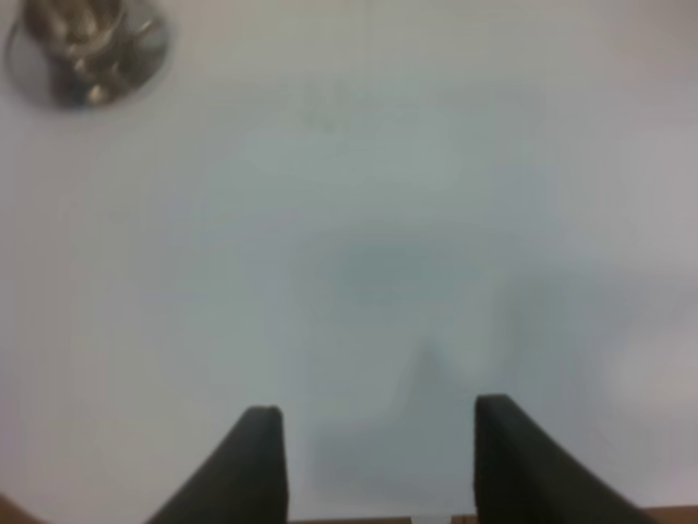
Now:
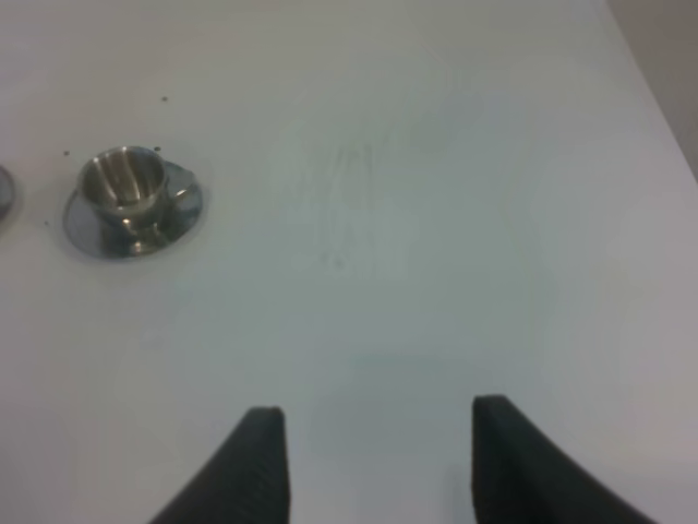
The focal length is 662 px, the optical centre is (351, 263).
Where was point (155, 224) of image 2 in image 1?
[115, 64]
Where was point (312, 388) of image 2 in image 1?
[298, 267]
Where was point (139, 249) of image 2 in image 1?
[96, 96]
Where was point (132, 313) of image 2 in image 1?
[93, 174]
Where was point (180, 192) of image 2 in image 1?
[144, 25]
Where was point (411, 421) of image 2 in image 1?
[405, 307]
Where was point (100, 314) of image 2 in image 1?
[56, 174]
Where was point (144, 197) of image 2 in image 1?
[99, 30]
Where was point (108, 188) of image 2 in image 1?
[55, 18]
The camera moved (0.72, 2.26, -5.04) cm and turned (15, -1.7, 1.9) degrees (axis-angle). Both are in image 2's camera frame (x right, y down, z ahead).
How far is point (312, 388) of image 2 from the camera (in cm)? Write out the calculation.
Same point in image 1: (298, 267)
Lens distortion: small
With the camera's turn undone = (298, 267) rotated by (-15, 1.7, -1.9) degrees = (319, 446)
Disparity in y = 446 - 388 = 58 px
Pixels from centre = 446 - 263 = 183 px
Depth = (focal length · move down - pixels from centre · move ahead) / disparity = (662 · 2.26 - 183 · (-5.04)) / 58 = (1496.12 - (-922.32)) / 58 = 2418.44 / 58 = 41.7 cm
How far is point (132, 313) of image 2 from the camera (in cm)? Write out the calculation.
Same point in image 1: (93, 174)
Lens distortion: small
With the camera's turn undone = (93, 174) rotated by (-15, 1.7, -1.9) degrees = (115, 357)
Disparity in y = 357 - 313 = 44 px
Pixels from centre = 357 - 263 = 94 px
Depth = (focal length · move down - pixels from centre · move ahead) / disparity = (662 · 2.26 - 94 · (-5.04)) / 44 = (1496.12 - (-473.76)) / 44 = 1969.88 / 44 = 44.8 cm
